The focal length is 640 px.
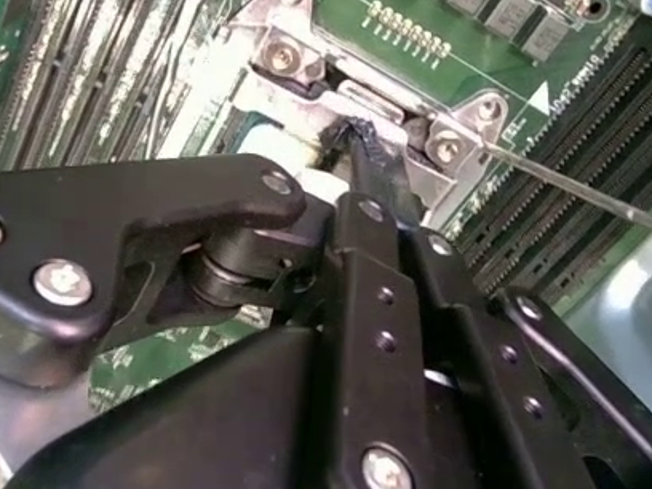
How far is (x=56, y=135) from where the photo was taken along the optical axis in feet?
0.513

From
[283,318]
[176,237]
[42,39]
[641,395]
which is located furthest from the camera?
[641,395]

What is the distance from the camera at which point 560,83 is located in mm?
154

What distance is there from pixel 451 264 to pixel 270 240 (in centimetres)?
3.7

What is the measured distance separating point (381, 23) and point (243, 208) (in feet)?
0.216

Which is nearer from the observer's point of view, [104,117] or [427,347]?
[427,347]

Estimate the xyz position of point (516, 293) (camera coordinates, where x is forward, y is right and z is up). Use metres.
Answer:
(0.129, 0.039, -0.010)

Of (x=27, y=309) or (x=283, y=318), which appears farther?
(x=283, y=318)

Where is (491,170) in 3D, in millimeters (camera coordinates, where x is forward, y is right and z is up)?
(167, 44, 20)

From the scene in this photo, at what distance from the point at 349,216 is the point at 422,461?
0.183ft

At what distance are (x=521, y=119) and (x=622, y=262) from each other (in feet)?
0.190

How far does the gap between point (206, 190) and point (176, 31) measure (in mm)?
60

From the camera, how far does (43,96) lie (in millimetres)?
150

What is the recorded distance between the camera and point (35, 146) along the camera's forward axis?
158 mm

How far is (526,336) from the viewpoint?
11.8 cm

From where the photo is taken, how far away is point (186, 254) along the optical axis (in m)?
0.114

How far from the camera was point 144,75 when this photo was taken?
149mm

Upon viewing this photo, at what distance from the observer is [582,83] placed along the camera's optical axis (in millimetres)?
154

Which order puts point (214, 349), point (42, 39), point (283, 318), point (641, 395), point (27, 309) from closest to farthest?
point (27, 309), point (283, 318), point (42, 39), point (641, 395), point (214, 349)

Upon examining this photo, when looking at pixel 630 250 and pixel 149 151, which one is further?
pixel 630 250

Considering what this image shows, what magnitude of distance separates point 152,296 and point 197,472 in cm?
4.6

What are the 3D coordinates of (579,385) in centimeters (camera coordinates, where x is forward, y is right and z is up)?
(11.2, 4.4, -2.5)

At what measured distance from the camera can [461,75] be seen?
6.00 inches
